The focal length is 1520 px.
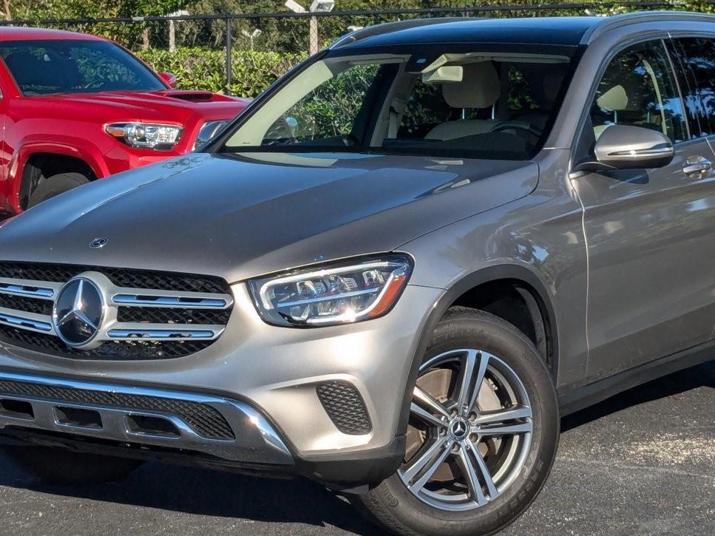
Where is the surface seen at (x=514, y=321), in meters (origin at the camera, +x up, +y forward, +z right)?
(-0.18, 5.25, 0.54)

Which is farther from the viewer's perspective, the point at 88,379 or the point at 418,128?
the point at 418,128

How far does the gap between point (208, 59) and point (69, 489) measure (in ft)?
46.9

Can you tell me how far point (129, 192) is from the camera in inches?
211

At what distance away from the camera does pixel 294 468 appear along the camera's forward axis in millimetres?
4487

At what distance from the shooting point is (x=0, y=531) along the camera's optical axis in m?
5.16

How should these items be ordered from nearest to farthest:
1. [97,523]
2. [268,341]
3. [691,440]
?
[268,341] → [97,523] → [691,440]

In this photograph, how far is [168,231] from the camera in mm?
4816

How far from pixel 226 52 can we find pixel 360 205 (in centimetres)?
1382

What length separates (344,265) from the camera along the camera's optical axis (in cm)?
457

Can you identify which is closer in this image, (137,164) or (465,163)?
(465,163)

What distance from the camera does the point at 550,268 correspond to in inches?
204

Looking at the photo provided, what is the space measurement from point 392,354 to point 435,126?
1.63m

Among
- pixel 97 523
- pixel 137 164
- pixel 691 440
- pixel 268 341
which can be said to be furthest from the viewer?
pixel 137 164

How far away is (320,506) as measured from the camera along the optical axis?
5.40m

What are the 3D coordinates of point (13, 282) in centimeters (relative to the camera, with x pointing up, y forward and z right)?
(-4, 497, -111)

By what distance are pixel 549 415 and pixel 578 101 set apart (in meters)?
1.30

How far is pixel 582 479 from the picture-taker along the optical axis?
5664mm

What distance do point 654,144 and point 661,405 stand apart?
1.91 m

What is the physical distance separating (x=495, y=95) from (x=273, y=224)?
1.46 m

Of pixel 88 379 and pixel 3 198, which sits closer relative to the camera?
pixel 88 379

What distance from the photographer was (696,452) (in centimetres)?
608

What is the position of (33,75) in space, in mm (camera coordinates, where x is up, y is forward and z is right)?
(1502, 11903, -2528)
